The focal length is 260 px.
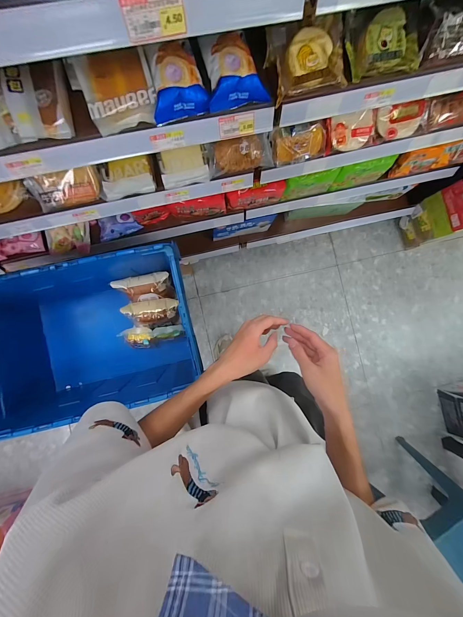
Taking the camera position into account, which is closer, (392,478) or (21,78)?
(21,78)

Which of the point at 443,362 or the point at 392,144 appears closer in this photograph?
the point at 392,144

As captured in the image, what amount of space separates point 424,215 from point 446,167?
0.919 feet

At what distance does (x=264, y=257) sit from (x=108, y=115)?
3.475ft

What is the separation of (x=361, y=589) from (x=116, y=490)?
21.4 cm

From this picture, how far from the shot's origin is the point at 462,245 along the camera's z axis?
1455 mm

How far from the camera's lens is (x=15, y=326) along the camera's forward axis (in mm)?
824

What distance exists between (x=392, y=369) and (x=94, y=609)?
1602 millimetres

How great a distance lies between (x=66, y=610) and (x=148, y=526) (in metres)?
0.066

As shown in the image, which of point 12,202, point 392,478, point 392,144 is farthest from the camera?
point 392,478

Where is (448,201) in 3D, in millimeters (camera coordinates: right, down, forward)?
(928, -462, 1121)

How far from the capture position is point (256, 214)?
39.16 inches

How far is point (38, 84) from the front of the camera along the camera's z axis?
40.9 cm

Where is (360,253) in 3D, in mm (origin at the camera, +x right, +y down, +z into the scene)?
(707, -307, 1442)

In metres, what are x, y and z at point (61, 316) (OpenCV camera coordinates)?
(-0.653, 0.027, 1.008)

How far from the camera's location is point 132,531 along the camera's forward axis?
20.4cm

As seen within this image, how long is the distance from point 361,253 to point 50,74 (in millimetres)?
1442

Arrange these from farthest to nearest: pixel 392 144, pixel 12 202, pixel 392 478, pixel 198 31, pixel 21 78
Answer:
pixel 392 478, pixel 392 144, pixel 12 202, pixel 198 31, pixel 21 78

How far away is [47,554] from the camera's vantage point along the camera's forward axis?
0.564 feet

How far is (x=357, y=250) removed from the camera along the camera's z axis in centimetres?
144.0

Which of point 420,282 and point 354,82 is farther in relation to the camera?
point 420,282

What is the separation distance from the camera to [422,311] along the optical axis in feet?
4.797

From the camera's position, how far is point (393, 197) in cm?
126.4
